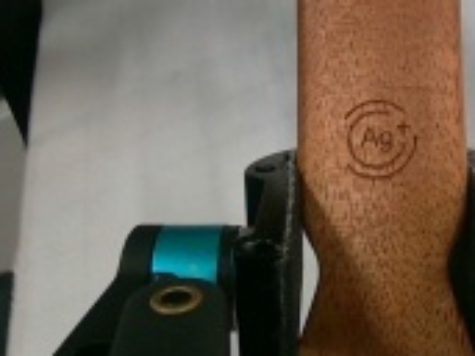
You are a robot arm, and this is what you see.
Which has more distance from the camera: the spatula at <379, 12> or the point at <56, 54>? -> It's the point at <56, 54>.
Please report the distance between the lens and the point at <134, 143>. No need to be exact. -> It's roughly 225 millimetres from the lens.
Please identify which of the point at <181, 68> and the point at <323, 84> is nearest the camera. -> The point at <323, 84> is in front.
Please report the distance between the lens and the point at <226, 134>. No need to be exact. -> The camera is 209 millimetres from the point at <226, 134>.
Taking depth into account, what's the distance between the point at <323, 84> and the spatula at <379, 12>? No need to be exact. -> It comes to 13 millimetres.
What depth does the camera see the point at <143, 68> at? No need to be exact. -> Looks like 250 millimetres.
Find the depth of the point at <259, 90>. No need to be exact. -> 214 millimetres from the camera.
